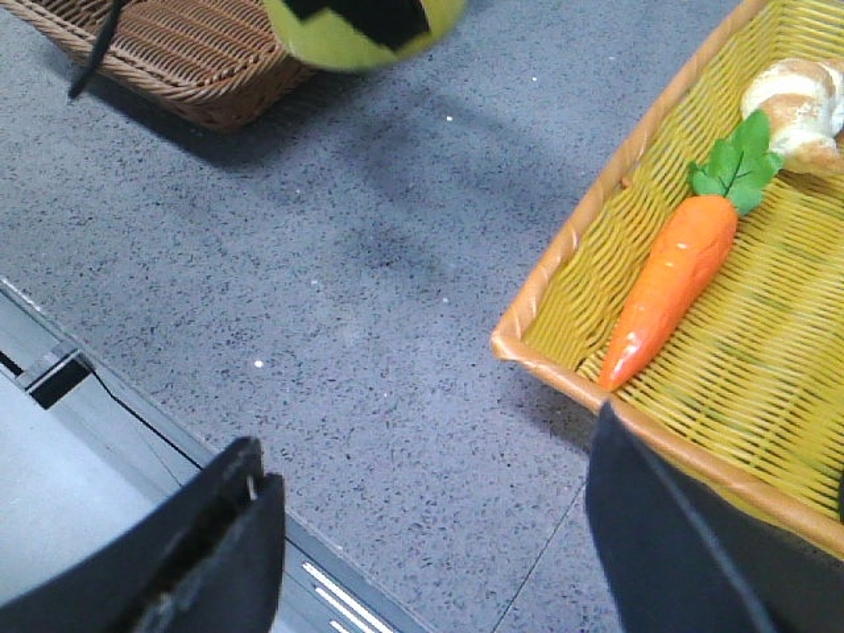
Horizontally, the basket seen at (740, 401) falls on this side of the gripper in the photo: right
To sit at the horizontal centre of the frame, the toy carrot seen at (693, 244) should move left.
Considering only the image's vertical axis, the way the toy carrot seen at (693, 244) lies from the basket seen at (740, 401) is up.
